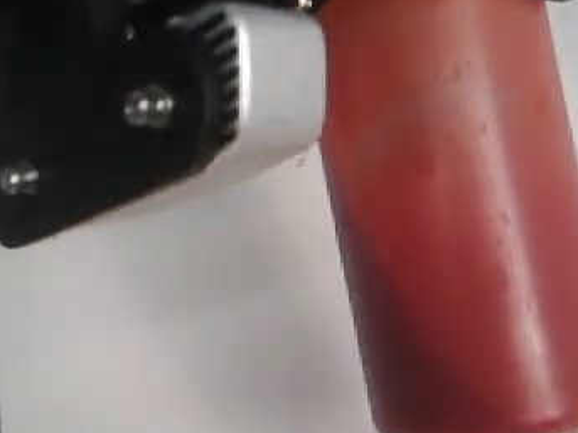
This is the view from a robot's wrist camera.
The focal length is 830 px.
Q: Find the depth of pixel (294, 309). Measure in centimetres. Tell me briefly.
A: It's about 37.6 centimeters away.
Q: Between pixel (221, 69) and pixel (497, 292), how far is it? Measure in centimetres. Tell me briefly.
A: My estimate is 6.5 centimeters.
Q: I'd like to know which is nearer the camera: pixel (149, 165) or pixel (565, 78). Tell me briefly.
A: Pixel (149, 165) is closer to the camera.
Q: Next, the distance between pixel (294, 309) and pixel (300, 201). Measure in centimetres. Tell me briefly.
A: It's about 6.5 centimeters.
